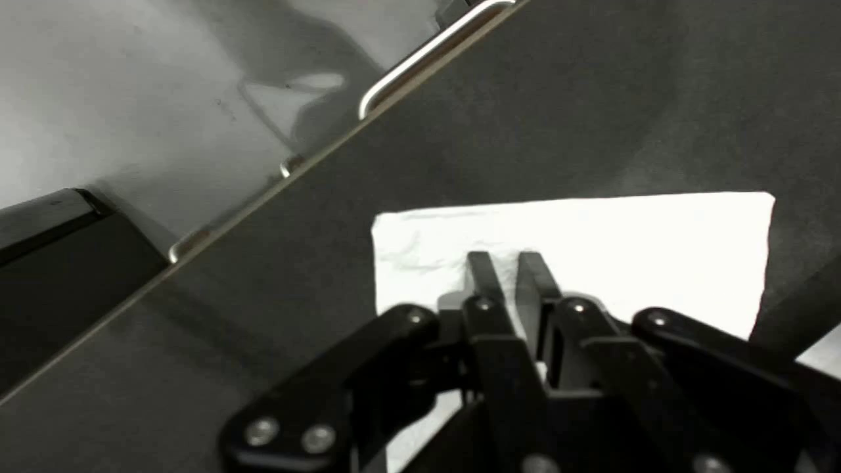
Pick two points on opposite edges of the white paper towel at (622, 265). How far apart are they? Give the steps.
True span ≈ 14.6 cm
Edge pixels: (375, 265), (765, 265)
Apparent span = 765 − 375 = 390 px
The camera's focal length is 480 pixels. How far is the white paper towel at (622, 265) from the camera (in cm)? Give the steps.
Distance = focal length × true span / apparent span = 480 × 14.6 / 390 = 18.0 cm
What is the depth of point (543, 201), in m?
0.168
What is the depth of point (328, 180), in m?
0.158
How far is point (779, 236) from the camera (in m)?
0.185
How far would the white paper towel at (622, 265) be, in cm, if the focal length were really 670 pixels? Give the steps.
Distance = focal length × true span / apparent span = 670 × 14.6 / 390 = 25.1 cm
